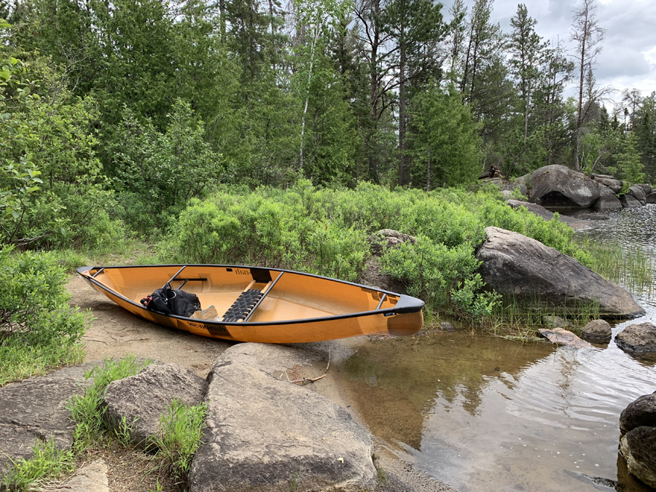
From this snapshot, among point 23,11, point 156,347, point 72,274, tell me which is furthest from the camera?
point 23,11

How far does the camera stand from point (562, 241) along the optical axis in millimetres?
8383

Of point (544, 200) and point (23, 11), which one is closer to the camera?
point (23, 11)

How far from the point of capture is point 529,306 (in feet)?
21.6

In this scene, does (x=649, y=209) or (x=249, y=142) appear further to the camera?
(x=649, y=209)

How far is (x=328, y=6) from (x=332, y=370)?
16402 millimetres

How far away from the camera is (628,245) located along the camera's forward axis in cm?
1283

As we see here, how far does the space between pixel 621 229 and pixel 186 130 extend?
18.3m

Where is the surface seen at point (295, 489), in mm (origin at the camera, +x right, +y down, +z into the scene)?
(-206, 1548, 2402)

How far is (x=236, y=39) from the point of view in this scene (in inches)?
969

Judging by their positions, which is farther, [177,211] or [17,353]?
[177,211]

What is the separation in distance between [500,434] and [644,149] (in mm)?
55445

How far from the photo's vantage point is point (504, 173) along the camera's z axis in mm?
35188

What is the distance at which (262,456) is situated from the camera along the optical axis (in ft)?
8.21

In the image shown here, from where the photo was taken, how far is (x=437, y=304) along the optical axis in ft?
20.8

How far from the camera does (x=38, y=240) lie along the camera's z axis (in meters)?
7.96

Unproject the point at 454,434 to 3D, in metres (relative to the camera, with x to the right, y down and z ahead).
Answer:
(1.17, 1.74, 3.49)

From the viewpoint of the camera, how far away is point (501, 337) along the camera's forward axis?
229 inches

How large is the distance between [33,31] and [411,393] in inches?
655

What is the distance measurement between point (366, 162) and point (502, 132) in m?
20.0

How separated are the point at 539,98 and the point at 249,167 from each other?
1212 inches

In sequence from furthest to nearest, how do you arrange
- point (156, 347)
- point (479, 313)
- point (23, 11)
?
1. point (23, 11)
2. point (479, 313)
3. point (156, 347)

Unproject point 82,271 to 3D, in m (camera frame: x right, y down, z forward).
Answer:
(-3.84, 0.40, 5.91)
